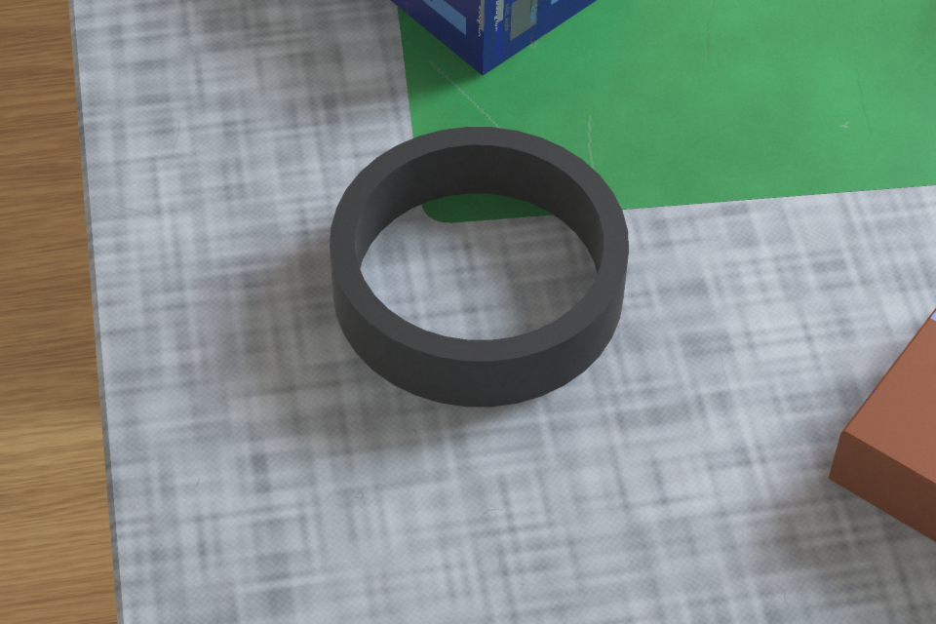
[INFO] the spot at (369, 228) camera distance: 67 cm
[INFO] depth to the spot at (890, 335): 65 cm
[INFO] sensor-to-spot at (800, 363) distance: 65 cm
